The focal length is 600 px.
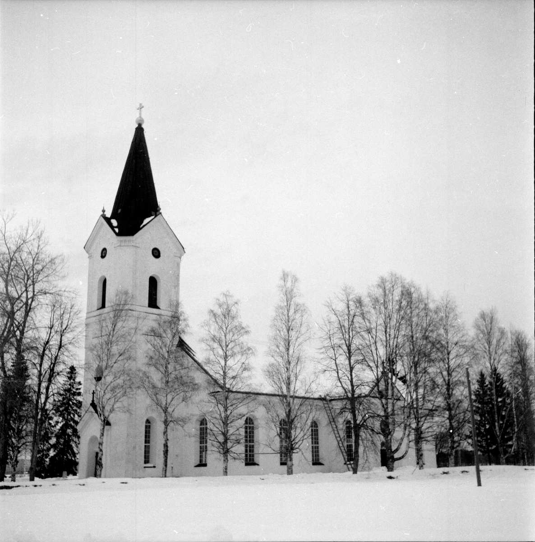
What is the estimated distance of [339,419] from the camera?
3962cm

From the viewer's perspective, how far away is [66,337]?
1223 inches

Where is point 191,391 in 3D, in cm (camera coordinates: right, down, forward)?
(-426, 670, 3362)

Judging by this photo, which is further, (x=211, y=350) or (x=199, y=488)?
(x=211, y=350)

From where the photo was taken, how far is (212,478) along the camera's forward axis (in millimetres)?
28922

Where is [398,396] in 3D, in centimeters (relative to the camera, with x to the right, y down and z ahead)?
(726, 699, 3356)

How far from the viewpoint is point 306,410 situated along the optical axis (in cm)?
3616

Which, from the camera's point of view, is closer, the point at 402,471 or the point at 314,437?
the point at 402,471

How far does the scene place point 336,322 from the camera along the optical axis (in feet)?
103

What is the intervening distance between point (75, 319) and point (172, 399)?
663 cm

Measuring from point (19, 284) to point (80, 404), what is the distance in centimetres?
2005

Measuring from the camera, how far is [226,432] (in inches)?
1258

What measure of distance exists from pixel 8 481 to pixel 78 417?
16872 mm

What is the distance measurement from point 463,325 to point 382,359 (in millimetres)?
5328

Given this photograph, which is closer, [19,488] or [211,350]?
[19,488]

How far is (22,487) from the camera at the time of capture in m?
25.8

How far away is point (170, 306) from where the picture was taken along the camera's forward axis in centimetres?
3703

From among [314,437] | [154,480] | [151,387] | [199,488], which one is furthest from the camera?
[314,437]

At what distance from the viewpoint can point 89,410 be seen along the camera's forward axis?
34562 mm

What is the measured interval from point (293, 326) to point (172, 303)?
808cm

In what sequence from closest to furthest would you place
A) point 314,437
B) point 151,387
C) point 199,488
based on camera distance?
point 199,488 → point 151,387 → point 314,437

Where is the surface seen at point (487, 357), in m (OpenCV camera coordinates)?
(12.70, 4.99, 34.84)

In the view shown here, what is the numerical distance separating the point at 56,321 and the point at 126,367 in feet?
16.7
